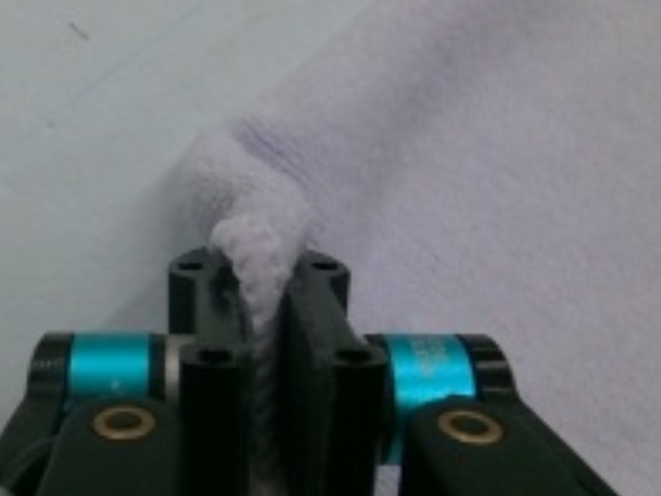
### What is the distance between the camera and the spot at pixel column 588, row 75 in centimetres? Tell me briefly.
Its depth is about 16 cm.

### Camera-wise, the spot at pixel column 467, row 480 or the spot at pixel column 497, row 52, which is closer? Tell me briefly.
The spot at pixel column 467, row 480, it seems.

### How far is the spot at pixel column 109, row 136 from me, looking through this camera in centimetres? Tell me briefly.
Roughly 13 cm.

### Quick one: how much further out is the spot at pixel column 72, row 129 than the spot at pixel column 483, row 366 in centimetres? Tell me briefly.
4 cm.

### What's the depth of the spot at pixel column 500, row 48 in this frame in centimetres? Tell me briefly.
The camera is 16 cm from the spot at pixel column 500, row 48.

